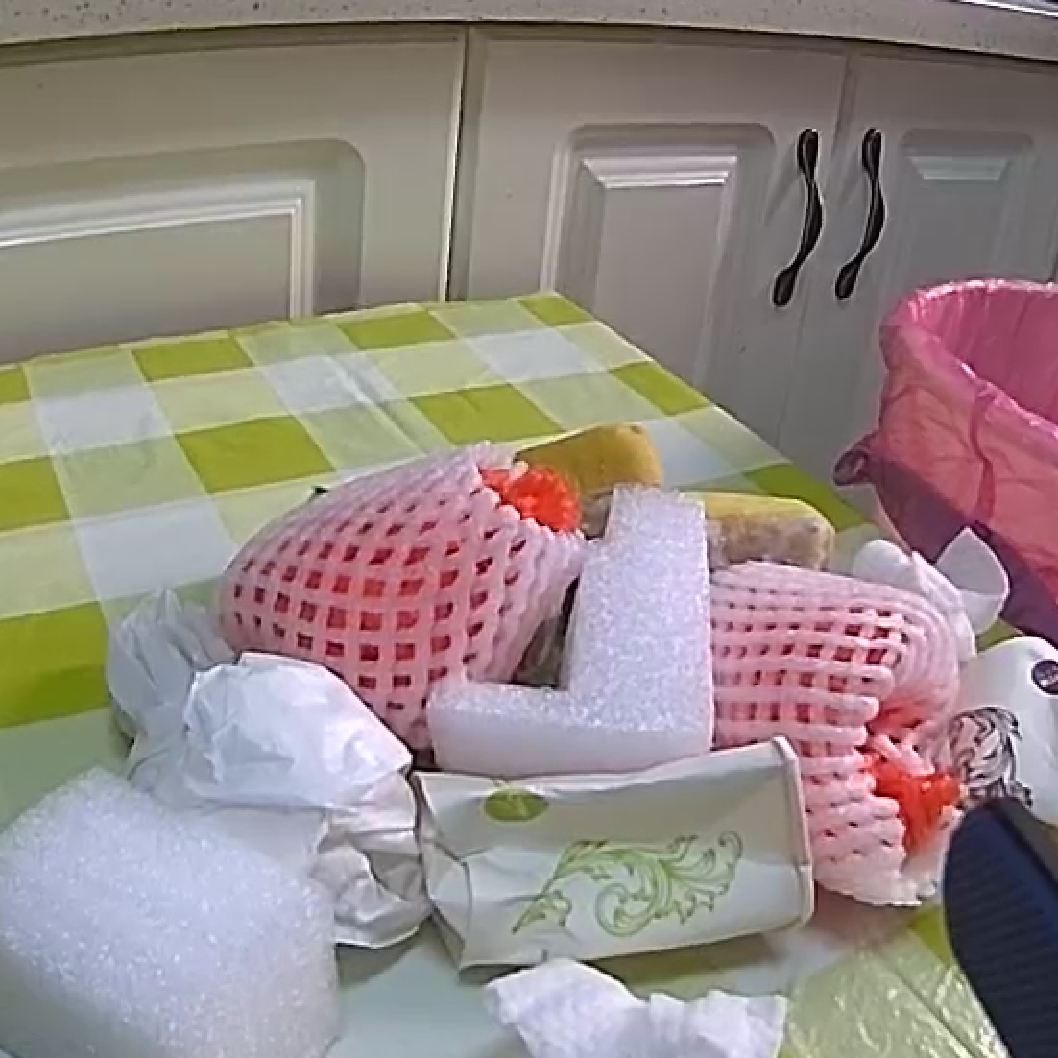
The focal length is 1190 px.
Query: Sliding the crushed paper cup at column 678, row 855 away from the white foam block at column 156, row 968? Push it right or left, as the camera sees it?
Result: right
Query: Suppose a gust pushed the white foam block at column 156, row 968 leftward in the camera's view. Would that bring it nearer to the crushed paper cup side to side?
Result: no
